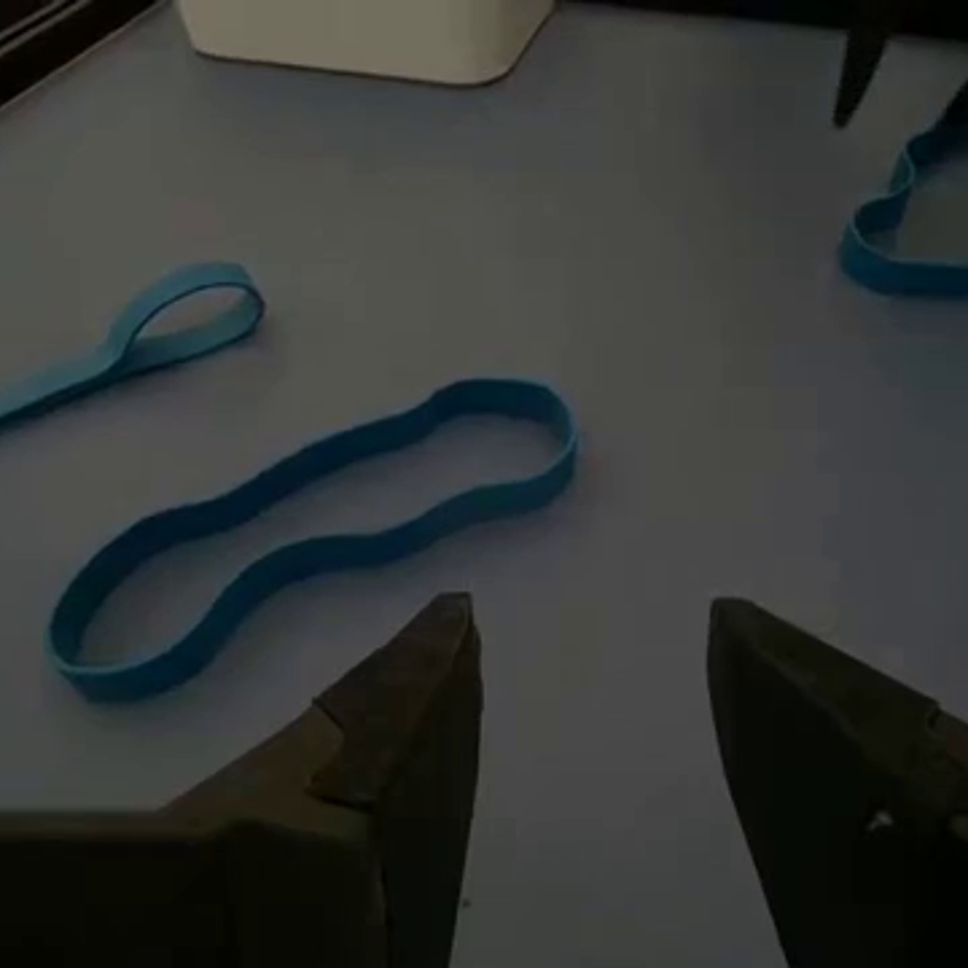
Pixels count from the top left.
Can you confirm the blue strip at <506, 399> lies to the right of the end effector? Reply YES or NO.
NO

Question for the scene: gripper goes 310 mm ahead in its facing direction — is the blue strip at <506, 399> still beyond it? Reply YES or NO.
NO

